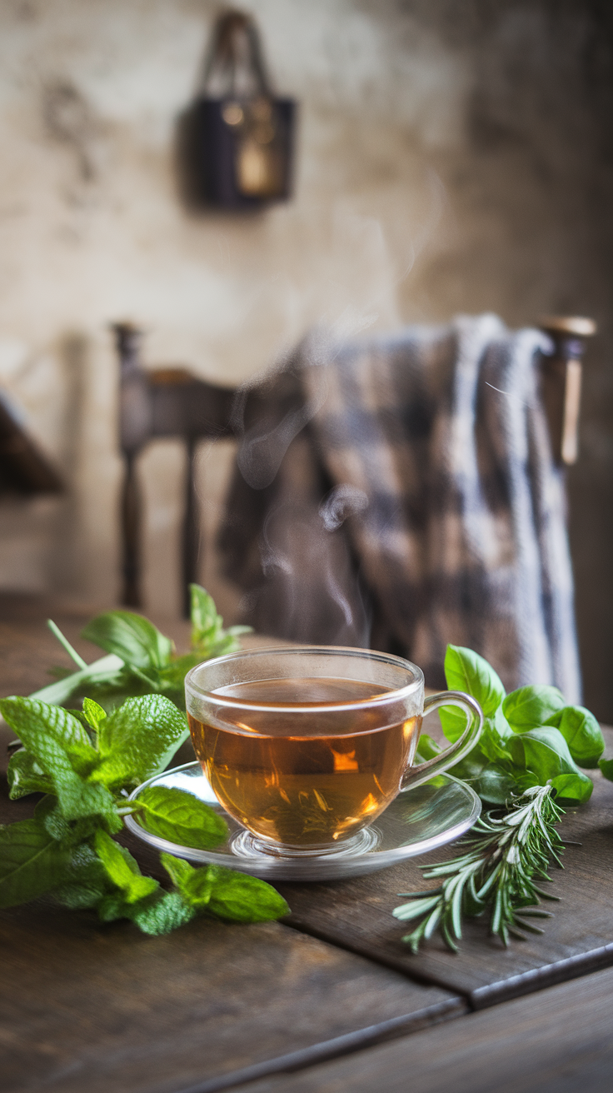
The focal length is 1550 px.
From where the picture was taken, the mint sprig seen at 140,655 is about 789mm away.
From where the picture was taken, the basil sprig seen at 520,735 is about 695mm away.
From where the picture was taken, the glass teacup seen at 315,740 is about 629mm away.
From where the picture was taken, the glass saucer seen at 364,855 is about 621mm away.
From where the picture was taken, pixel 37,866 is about 592mm away.
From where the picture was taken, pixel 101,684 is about 791mm away.
